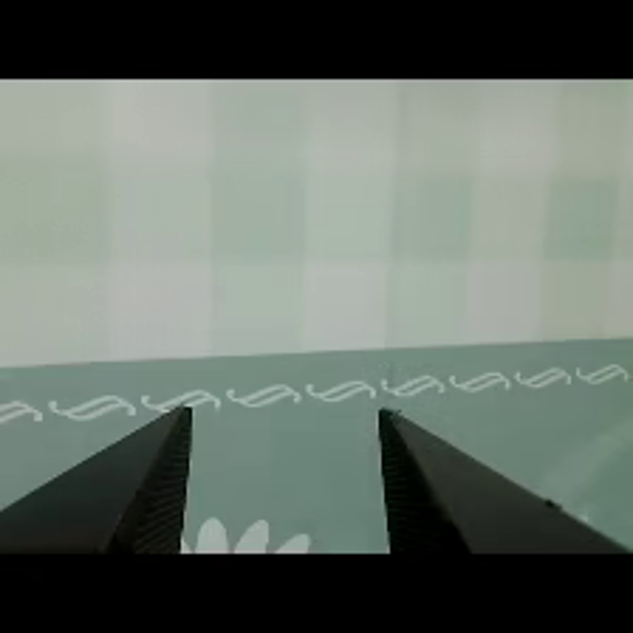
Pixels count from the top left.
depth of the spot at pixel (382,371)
I'd say 30.4 centimeters.

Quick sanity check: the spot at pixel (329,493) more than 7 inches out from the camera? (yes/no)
Yes.

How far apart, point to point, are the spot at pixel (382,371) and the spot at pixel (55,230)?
Roughly 14.9 centimeters in a straight line.

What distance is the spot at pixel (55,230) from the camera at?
25.1 centimeters from the camera.

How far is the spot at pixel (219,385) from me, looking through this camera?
Around 28.2 centimeters.

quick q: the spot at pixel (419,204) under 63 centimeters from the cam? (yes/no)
Yes.

